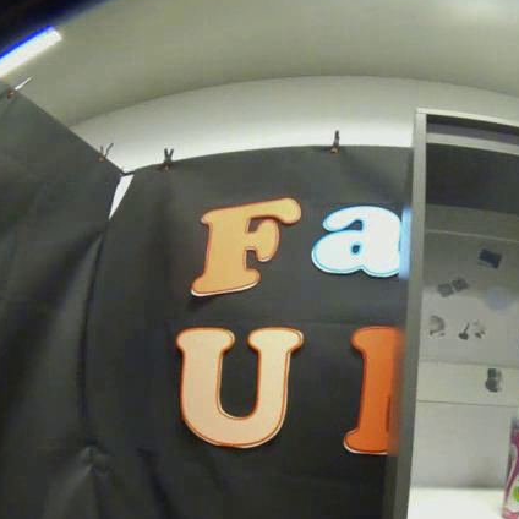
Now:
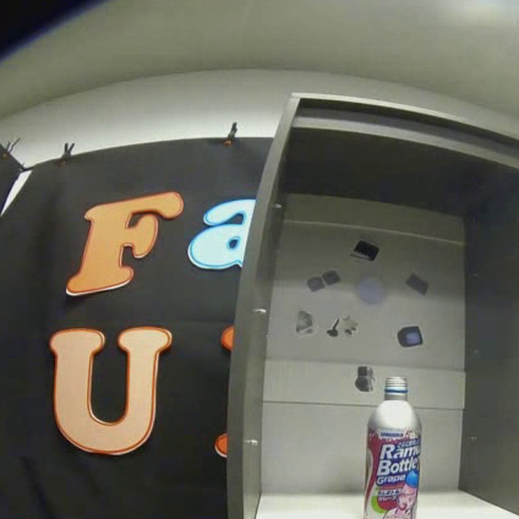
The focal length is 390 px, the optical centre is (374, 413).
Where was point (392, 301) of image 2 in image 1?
[516, 307]
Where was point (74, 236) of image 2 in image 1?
[192, 239]
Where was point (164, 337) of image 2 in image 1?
[295, 337]
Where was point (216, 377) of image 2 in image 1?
[346, 376]
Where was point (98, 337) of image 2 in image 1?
[227, 336]
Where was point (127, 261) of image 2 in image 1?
[252, 264]
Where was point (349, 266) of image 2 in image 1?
[475, 273]
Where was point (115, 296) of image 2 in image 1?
[242, 298]
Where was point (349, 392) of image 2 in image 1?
[479, 392]
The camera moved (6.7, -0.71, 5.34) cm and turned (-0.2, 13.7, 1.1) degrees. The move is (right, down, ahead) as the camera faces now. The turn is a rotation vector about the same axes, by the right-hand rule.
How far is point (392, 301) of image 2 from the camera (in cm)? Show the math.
Same point in image 1: (516, 307)
Lens distortion: too large to triangulate
Depth ≈ 69.6 cm
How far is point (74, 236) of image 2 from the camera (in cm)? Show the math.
Same point in image 1: (192, 239)
Lens distortion: too large to triangulate
Depth ≈ 68.2 cm
